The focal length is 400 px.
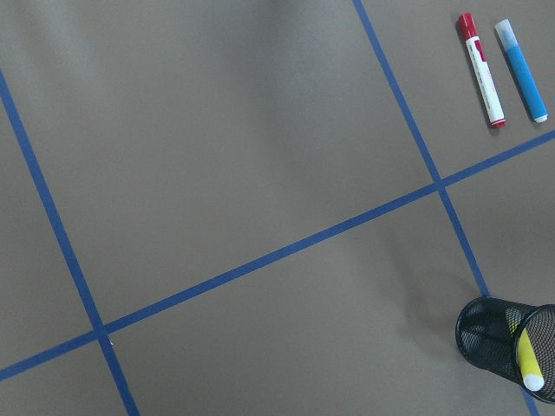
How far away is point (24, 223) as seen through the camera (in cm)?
39.9

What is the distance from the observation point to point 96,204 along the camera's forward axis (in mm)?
411

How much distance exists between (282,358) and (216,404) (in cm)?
8.1

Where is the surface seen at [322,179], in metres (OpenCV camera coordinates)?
(0.050, -0.033, 0.450)

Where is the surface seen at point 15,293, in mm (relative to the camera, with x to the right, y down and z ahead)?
(-256, 82, 392)

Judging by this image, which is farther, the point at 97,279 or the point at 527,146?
the point at 527,146

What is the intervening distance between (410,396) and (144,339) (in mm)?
294

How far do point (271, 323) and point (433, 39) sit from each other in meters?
0.39

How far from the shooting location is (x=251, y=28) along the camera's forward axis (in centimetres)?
45.3

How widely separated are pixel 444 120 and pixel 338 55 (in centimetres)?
14.8

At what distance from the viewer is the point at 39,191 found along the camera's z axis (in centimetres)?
40.4

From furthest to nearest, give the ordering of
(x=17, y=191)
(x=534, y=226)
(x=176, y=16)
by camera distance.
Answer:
(x=534, y=226) > (x=176, y=16) > (x=17, y=191)

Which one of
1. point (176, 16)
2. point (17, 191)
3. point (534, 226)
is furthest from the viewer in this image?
point (534, 226)

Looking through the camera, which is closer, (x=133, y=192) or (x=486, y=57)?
(x=133, y=192)

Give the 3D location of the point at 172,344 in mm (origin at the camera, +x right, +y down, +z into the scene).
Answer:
(-107, 138, 410)

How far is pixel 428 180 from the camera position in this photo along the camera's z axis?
1.541 feet

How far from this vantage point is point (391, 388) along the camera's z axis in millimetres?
441

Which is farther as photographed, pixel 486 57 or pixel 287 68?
pixel 486 57

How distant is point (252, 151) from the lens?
0.44 metres

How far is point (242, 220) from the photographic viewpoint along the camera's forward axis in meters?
0.43

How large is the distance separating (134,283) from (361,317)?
243 mm

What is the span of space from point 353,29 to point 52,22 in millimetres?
330

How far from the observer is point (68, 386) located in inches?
15.43
